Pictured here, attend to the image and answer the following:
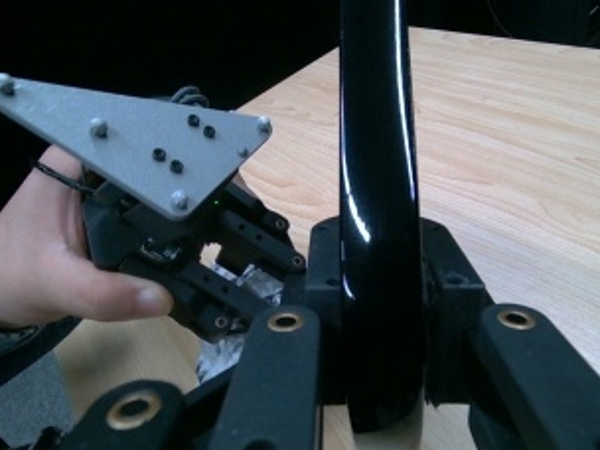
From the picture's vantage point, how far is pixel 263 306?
20.2cm

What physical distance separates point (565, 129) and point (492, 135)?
6.3 cm

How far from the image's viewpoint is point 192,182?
6.05 inches

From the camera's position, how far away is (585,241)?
277mm

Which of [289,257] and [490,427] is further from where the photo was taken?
[289,257]

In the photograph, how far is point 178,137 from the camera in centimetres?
15.7

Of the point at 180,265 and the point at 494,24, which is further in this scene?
the point at 494,24

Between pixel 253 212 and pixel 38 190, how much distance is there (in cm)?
9.4

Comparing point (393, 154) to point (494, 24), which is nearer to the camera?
point (393, 154)

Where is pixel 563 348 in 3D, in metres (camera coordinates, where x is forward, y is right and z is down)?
(0.060, 0.039, 0.018)

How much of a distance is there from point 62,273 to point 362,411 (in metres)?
0.15

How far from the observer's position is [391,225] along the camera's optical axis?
0.245 feet

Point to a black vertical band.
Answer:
(377, 182)

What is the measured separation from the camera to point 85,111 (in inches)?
5.73

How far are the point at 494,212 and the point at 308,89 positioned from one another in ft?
1.13

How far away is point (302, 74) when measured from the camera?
629 millimetres

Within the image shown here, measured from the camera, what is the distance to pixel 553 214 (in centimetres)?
30.3

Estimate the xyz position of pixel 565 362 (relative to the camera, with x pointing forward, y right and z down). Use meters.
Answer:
(0.057, 0.038, 0.019)
